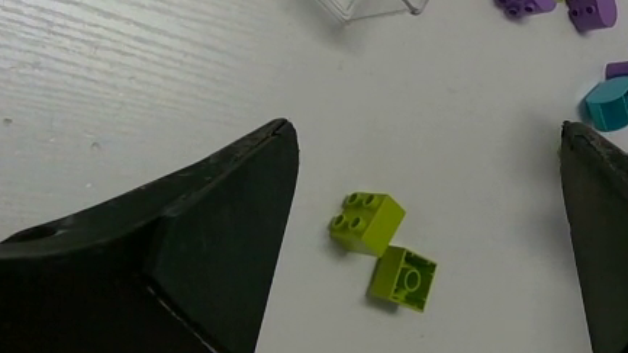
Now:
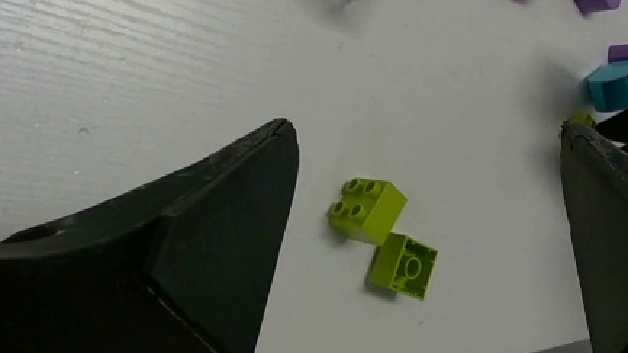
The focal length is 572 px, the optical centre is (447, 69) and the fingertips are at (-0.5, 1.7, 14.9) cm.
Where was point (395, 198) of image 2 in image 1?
[393, 210]
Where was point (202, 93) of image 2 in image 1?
[209, 110]
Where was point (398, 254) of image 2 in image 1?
[397, 267]
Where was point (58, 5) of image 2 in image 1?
[73, 27]
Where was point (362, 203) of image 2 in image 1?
[361, 216]
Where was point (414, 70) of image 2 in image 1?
[412, 87]
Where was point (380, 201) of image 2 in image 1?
[379, 213]
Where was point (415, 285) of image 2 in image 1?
[415, 297]
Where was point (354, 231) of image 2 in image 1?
[354, 243]
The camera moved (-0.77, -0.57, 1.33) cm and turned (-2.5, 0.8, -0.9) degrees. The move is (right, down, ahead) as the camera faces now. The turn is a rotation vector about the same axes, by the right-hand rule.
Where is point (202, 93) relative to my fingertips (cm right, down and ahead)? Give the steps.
Match in image 1: (209, 110)
Lens distortion: small
Corrected for the turn = (209, 110) rotated by (2.5, -0.8, 0.9) degrees = (200, 81)
Parallax in y = 81 - 93 = -12 px
Pixels from centre = 81 - 69 = 12 px
Depth = (focal length · move down - pixels from centre · move ahead) / parallax = (572 · (-0.57) - 12 · 1.33) / (-12) = (-326.04 - 15.96) / (-12) = -342 / (-12) = 28.5 cm
Right of the camera = (x - centre x) · depth / focal length = (202 - 447) · 28.5 / 572 = -12.2 cm
Down from the camera = (y - centre y) · depth / focal length = (93 - 69) · 28.5 / 572 = 1.2 cm
From the fingertips = (right, down, depth) - fingertips = (-12.2, 1.2, 28.5) - (-0.5, 1.7, 14.9) = (-11.7, -0.5, 13.6) cm
Between the fingers? no
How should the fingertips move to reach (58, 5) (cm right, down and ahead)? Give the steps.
Match in image 1: (73, 27)
Lens distortion: small
Corrected for the turn = (73, 27) rotated by (2.5, -0.8, 0.9) degrees = (61, -5)
Parallax in y = -5 - 5 = -10 px
Pixels from centre = -5 - 69 = -74 px
Depth = (focal length · move down - pixels from centre · move ahead) / parallax = (572 · (-0.57) - (-74) · 1.33) / (-10) = (-326.04 - (-98.42)) / (-10) = -227.62 / (-10) = 22.8 cm
Right of the camera ≈ -15.7 cm
Down from the camera ≈ -2.6 cm
From the fingertips = (right, down, depth) - fingertips = (-15.7, -2.6, 22.8) - (-0.5, 1.7, 14.9) = (-15.2, -4.3, 7.9) cm
Between the fingers? no
